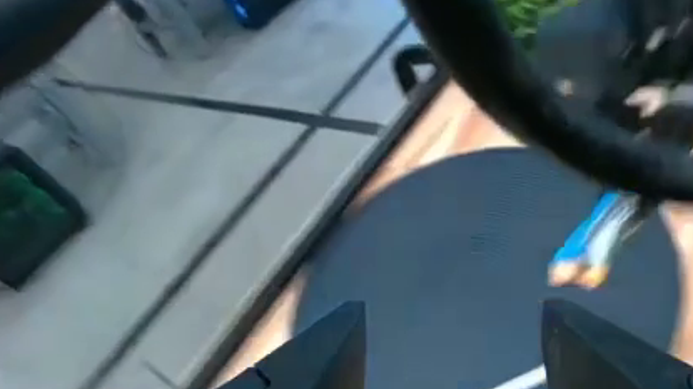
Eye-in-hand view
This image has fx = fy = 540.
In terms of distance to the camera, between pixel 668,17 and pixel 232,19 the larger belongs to pixel 232,19.
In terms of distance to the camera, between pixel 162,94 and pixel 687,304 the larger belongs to pixel 162,94.
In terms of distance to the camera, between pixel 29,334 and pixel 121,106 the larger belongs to pixel 121,106.
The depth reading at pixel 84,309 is 2.31 m.
